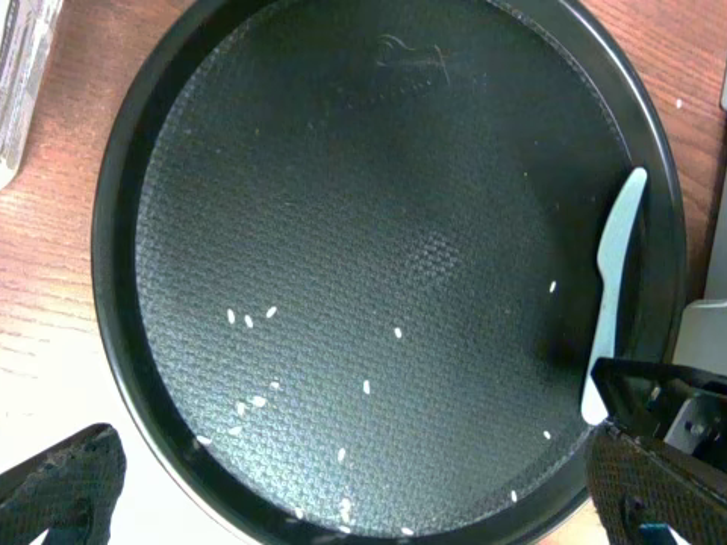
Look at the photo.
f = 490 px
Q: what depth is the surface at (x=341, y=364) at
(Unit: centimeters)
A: 26.9cm.
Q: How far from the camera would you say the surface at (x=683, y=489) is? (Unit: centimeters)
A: 7.0cm.
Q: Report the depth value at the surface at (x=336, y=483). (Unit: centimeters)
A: 26.7cm.
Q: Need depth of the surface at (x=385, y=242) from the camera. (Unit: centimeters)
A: 27.9cm.
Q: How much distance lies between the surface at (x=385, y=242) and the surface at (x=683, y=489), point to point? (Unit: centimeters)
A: 21.7cm.
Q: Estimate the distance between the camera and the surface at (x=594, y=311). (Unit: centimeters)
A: 33.0cm.
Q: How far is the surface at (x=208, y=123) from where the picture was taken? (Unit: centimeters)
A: 24.6cm.
